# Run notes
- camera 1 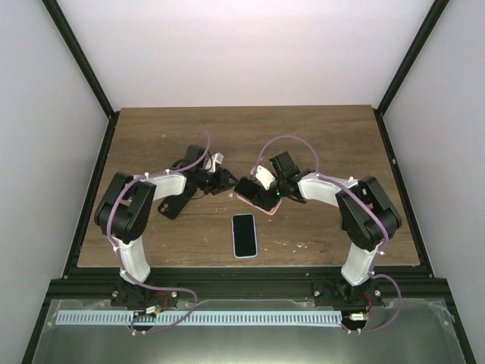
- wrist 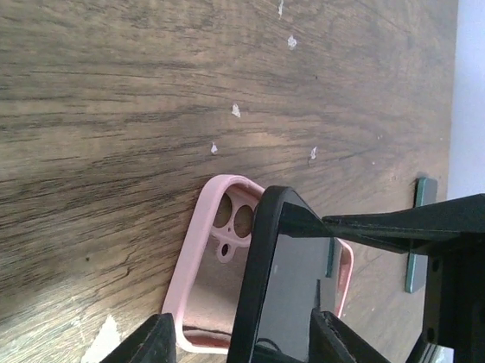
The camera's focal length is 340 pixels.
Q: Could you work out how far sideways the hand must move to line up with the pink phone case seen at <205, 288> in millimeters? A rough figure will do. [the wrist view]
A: left 16 mm
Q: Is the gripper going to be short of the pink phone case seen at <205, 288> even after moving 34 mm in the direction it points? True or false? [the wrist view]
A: true
